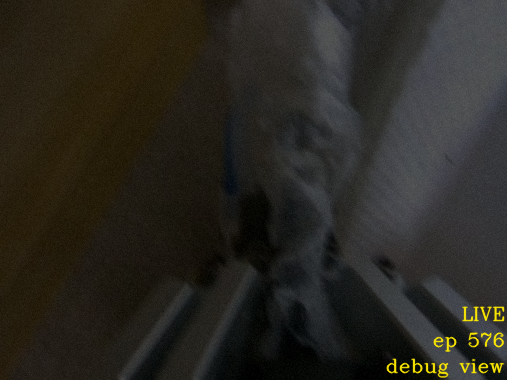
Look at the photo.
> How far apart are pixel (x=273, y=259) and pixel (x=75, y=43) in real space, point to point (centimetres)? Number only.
34.5
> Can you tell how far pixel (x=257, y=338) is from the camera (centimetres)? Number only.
9.3
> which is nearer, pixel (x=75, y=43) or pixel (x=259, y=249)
pixel (x=259, y=249)
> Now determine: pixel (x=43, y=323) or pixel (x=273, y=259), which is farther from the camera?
pixel (x=43, y=323)
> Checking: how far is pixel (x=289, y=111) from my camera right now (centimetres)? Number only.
10.5
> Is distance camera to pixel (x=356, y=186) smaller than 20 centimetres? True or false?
True
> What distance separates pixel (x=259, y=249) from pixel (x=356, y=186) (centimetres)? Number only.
5.4
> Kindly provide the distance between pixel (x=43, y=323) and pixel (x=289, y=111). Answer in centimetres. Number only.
40.0
